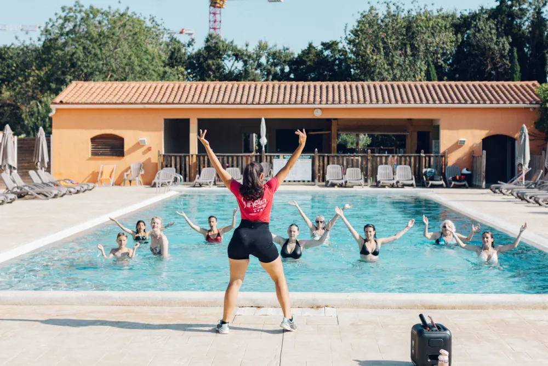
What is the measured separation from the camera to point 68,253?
10.3 m

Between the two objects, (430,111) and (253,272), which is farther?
(430,111)

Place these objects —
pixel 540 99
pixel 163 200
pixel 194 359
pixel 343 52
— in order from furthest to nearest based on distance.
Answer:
pixel 343 52
pixel 540 99
pixel 163 200
pixel 194 359

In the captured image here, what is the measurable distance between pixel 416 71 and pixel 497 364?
41329mm

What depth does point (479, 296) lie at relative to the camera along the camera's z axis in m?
6.09

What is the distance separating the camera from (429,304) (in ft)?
19.9

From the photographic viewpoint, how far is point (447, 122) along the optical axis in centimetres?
2383

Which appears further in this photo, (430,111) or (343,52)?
(343,52)

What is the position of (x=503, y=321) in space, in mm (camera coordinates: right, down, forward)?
(1944, 1168, 5574)

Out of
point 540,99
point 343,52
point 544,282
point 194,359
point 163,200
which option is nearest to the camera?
point 194,359

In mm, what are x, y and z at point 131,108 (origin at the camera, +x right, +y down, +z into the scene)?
(-5238, -2745, 24281)

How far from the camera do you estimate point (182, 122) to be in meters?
32.0

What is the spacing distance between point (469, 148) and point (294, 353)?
66.9ft

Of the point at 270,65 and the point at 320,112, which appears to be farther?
the point at 270,65

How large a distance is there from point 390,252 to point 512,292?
10.3 ft

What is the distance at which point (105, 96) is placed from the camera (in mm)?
24938

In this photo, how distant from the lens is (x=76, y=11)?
4278 cm

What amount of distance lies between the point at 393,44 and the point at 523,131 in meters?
26.1

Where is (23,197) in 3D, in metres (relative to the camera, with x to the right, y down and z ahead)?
(-6.94, 0.40, 18.30)

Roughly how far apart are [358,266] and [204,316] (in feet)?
14.9

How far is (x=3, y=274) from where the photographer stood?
8.41 meters

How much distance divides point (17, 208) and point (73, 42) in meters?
29.9

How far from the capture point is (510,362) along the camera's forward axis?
4508mm
